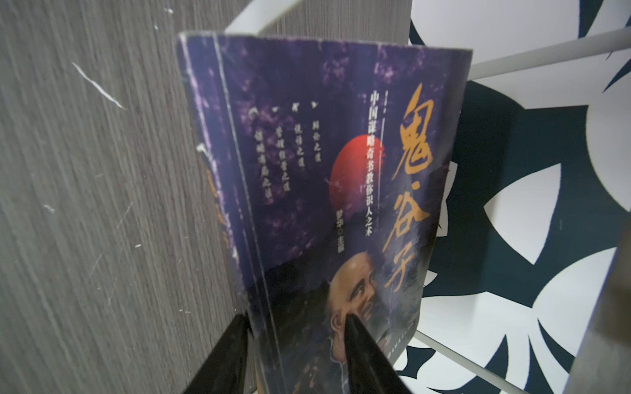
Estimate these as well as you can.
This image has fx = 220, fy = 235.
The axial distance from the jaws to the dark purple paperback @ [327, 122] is 1.5 cm.
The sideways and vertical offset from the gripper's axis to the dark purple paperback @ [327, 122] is 0.7 cm right and 7.6 cm up.
